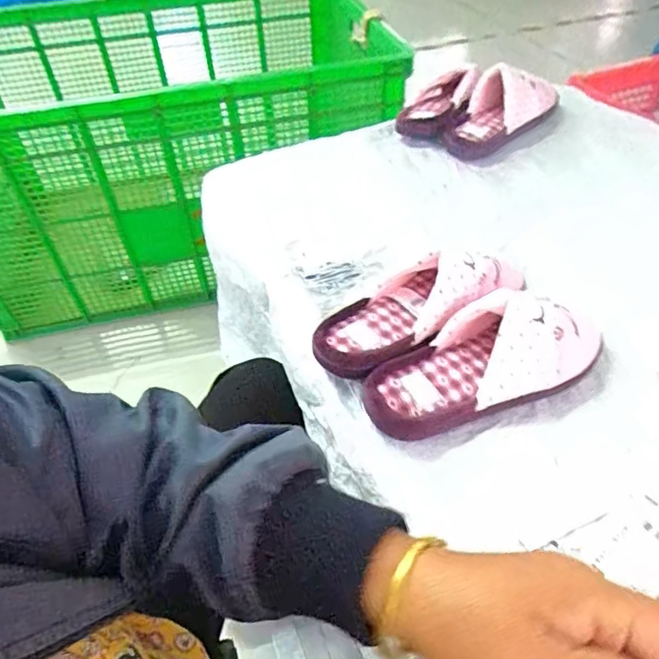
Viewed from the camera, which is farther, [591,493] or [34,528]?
[591,493]

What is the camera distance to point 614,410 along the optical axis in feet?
1.52

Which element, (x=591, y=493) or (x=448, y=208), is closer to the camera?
(x=591, y=493)

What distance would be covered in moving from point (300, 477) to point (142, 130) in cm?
92.5

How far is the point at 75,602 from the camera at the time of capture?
22.7 centimetres

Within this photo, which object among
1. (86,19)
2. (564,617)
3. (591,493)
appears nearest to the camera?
(564,617)

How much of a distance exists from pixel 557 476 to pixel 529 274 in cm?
23.9

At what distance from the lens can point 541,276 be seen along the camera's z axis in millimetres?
574

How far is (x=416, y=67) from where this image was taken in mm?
2367

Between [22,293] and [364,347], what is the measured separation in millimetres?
975

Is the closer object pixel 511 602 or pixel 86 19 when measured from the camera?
pixel 511 602

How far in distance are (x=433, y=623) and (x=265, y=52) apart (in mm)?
1788

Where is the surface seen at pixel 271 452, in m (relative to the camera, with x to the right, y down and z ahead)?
(-0.032, 0.069, 0.288)

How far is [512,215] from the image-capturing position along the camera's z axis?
2.126ft

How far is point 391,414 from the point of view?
1.399ft

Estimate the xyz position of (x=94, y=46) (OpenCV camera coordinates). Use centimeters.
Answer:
(-62.5, -75.1, 138.9)

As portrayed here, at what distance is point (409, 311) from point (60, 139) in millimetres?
779

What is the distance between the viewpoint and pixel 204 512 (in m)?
0.27

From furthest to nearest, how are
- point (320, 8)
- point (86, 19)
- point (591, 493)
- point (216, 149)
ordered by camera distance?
point (320, 8) > point (86, 19) > point (216, 149) > point (591, 493)

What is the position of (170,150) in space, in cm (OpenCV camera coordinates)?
(-32.9, -37.0, 107.6)

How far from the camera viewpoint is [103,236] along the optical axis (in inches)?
43.43

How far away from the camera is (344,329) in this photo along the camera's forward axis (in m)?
0.49

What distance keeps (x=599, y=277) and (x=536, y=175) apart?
0.644ft
